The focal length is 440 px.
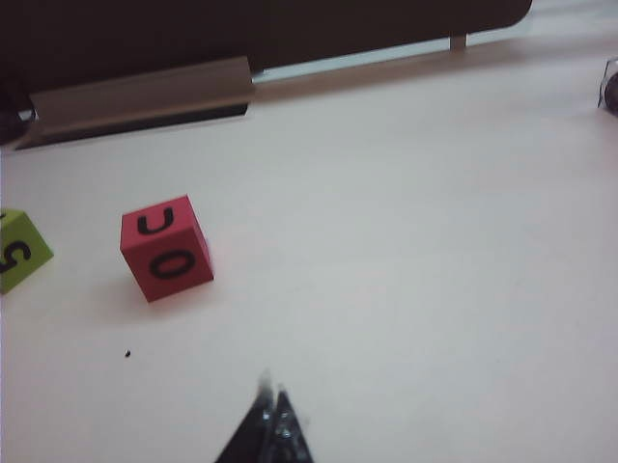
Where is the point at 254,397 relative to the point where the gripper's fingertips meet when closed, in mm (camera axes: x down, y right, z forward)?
(56, -25, 150)

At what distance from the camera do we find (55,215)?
47.4 cm

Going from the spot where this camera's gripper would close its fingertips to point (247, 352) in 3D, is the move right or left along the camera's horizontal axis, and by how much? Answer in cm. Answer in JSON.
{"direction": "left", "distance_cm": 3.2}

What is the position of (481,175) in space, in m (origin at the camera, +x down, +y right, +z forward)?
(-0.048, 0.146, 0.386)

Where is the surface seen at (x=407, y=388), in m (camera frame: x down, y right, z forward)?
(0.084, 0.049, 0.232)

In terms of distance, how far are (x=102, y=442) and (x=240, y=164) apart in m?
0.318

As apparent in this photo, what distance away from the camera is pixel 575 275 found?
27.4 centimetres

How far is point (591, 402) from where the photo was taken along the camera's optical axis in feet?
0.685

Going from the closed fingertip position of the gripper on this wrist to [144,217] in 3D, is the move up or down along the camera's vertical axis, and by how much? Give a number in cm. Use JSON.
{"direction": "up", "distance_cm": 4.7}

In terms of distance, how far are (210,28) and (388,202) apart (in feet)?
1.517

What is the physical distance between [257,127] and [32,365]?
0.376m

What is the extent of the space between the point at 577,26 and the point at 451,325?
2.101 feet

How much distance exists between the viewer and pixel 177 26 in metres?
0.670

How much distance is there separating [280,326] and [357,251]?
86 mm

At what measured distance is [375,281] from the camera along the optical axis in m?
0.302

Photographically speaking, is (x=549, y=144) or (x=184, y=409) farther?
(x=549, y=144)

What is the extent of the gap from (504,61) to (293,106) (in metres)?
0.297

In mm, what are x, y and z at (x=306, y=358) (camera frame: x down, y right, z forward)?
(76, -5, 260)

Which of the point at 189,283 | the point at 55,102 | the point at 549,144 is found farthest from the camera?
the point at 55,102

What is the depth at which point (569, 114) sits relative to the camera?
44.6 centimetres

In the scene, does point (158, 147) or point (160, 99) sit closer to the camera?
point (158, 147)

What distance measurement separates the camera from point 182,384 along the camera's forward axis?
262 mm

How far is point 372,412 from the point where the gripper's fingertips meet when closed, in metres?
0.146

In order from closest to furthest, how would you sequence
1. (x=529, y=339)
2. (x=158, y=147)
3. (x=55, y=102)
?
1. (x=529, y=339)
2. (x=158, y=147)
3. (x=55, y=102)

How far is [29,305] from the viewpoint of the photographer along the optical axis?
13.87 inches

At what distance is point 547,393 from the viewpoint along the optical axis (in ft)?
0.711

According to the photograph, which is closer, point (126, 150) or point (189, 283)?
point (189, 283)
